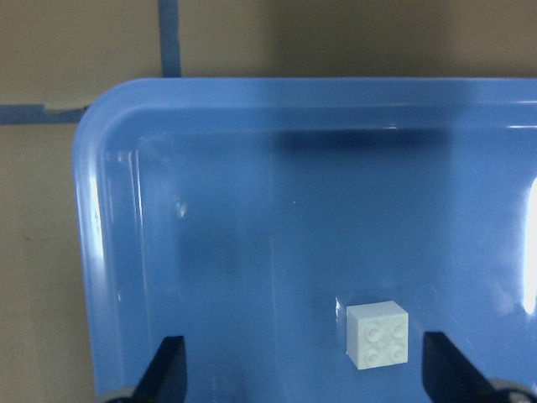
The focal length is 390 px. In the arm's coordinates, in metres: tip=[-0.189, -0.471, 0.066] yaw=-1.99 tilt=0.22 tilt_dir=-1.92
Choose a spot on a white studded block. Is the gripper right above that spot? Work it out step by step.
White studded block: pixel (377, 327)
Going straight down, the gripper lands at: (267, 289)
Error right in the picture ≈ 0.063 m
Error up in the picture ≈ -0.022 m
Picture right, in the arm's axes = (cos(yaw), sin(yaw)) = (cos(-1.99), sin(-1.99)) = (-0.407, -0.913)
Picture up, in the arm's axes = (-sin(yaw), cos(yaw)) = (0.913, -0.407)
Move = error right × picture right + error up × picture up = 0.063 × (-0.407, -0.913) + (-0.022) × (0.913, -0.407) = (-0.046, -0.049) m
New position = tip + move = (-0.189, -0.471) + (-0.046, -0.049) = (-0.235, -0.520) m
Length of the move = √((-0.046)² + (-0.049)²) = 0.067 m
Lined up (within 0.02 m)? 0.067 ≥ 0.02, so no
